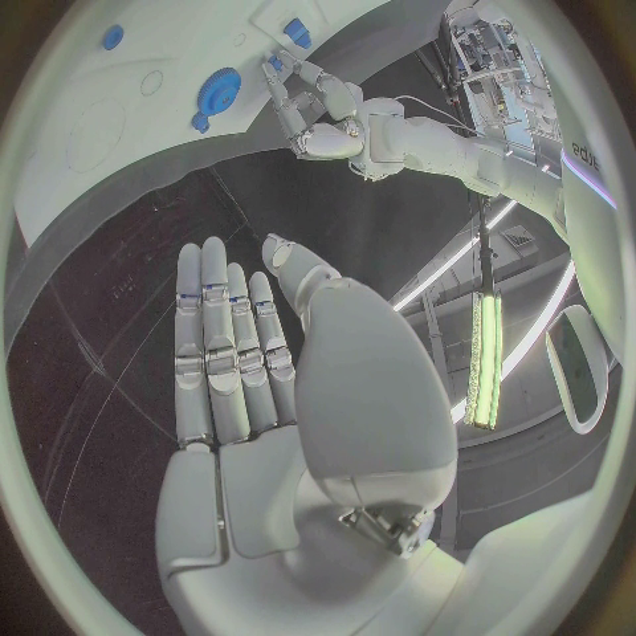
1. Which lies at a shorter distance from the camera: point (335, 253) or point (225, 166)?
point (225, 166)
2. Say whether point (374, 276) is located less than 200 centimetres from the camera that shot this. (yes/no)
yes
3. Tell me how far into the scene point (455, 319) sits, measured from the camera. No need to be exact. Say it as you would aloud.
two hundred sixteen centimetres
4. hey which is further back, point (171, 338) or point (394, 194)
point (394, 194)
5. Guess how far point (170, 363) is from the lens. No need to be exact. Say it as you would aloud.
fifty-eight centimetres
